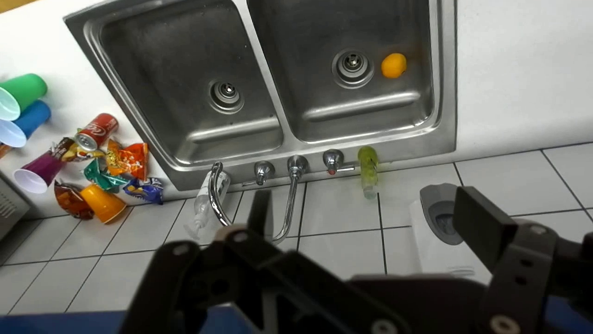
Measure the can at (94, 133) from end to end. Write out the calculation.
Physical size: about 11.5 cm
Edge pixels: (81, 147), (112, 116)
Size in the image = sqrt((112 - 81)^2 + (147 - 116)^2) = 44 px
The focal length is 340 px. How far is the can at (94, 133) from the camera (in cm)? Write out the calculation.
Distance = focal length * physical size / size in the image = 340 * 11.5 / 44 = 88.9 cm
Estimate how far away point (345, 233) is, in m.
0.817
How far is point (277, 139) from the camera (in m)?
0.967
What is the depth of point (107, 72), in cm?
83.4
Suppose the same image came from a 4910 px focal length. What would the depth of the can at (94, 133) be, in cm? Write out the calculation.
Distance = focal length * physical size / size in the image = 4910 * 11.5 / 44 = 1283.3 cm
